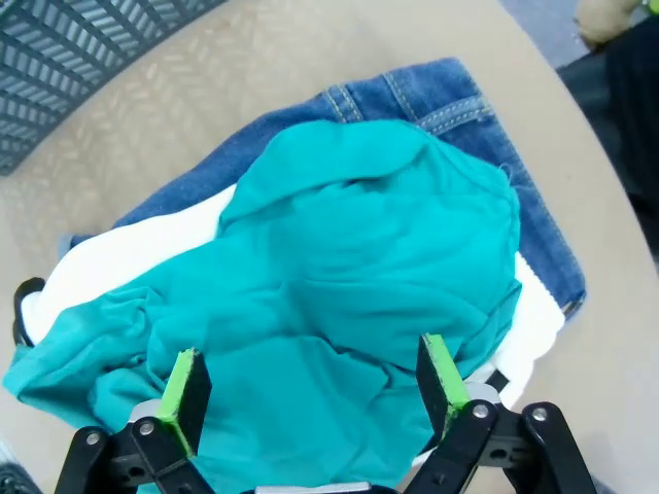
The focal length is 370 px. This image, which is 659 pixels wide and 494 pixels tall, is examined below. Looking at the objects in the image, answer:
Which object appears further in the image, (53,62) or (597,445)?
(597,445)

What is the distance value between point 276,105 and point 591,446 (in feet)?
1.182

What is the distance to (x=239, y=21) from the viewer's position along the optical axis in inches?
8.69

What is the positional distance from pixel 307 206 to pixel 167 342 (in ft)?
0.294

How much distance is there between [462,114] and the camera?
6.99 inches

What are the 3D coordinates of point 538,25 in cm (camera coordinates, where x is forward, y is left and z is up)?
(104.1, -77.2, 85.9)

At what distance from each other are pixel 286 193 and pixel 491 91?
16.6 cm

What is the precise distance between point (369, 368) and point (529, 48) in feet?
0.816

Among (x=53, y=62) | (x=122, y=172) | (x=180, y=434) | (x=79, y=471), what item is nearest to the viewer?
(x=79, y=471)

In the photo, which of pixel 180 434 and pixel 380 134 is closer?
pixel 180 434

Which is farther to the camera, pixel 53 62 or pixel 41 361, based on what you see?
pixel 53 62

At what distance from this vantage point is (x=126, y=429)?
89 mm

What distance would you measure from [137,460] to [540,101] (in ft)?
0.968

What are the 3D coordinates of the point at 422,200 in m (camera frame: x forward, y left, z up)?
(0.160, -0.041, 0.025)

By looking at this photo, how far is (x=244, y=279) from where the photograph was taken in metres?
0.170

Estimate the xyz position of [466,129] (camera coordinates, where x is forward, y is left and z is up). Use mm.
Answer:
(182, -73, 68)

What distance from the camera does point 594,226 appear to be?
22.3cm

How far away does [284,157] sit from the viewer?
0.161 metres

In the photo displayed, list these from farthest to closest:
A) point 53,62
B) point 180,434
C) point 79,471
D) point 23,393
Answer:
1. point 53,62
2. point 23,393
3. point 180,434
4. point 79,471

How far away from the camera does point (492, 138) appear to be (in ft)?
0.587

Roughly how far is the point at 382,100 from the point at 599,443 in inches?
12.52

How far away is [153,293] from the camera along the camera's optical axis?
0.555 feet

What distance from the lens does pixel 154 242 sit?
172 mm
